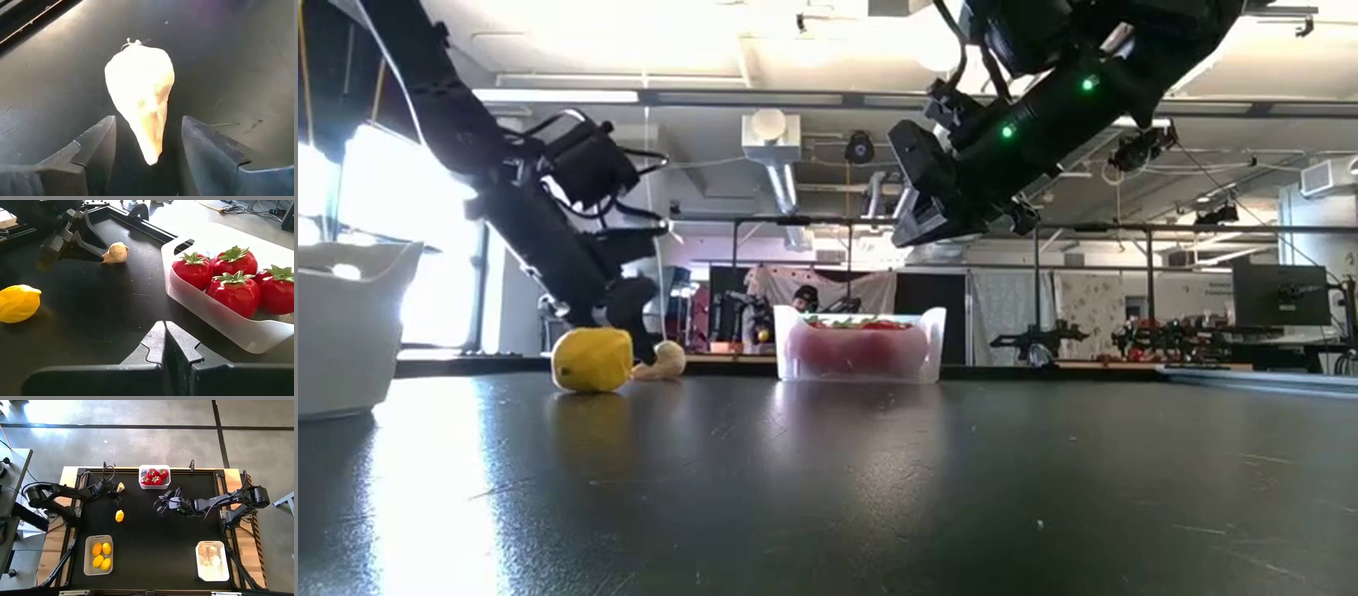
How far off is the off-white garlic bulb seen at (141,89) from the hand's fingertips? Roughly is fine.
2 centimeters
